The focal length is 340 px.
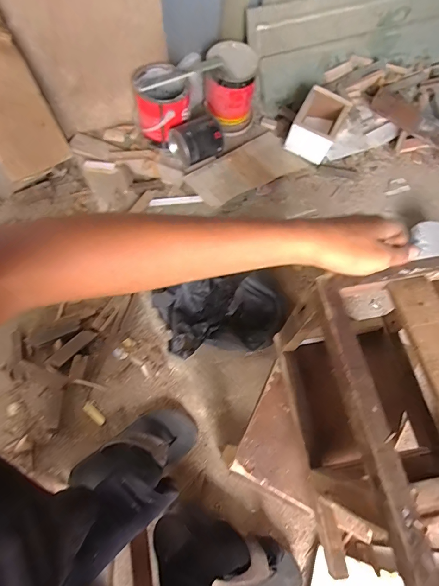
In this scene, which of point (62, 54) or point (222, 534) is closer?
point (222, 534)

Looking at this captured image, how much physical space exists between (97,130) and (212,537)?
109.1 cm

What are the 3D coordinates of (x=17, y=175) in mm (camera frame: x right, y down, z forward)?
(-599, -347, 998)

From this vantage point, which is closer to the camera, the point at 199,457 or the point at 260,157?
the point at 199,457

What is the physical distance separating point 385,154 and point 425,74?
16.47 inches

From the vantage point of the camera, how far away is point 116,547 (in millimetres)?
460

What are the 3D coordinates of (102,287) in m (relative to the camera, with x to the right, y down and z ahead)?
(-0.089, -0.004, 0.256)

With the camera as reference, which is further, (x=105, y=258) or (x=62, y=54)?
(x=62, y=54)

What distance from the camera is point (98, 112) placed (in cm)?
101.1

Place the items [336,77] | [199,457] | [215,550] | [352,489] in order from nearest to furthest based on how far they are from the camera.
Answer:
1. [352,489]
2. [215,550]
3. [199,457]
4. [336,77]

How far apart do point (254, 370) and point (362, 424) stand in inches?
18.58

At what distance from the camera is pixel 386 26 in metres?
1.154

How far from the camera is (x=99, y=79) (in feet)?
3.132

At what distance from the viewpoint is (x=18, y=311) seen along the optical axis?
239 millimetres

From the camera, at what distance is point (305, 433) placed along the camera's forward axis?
531mm

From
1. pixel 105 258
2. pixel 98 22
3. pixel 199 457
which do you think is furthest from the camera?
pixel 98 22

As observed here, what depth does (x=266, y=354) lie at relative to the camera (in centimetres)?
79.3

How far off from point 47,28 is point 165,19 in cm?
30.3

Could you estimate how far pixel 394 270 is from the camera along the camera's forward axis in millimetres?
372

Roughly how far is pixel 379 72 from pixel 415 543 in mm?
1354

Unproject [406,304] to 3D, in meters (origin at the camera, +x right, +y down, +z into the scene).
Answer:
(0.202, 0.013, 0.362)

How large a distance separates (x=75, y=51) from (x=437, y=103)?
1.163 meters

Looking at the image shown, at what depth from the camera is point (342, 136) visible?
3.568 feet
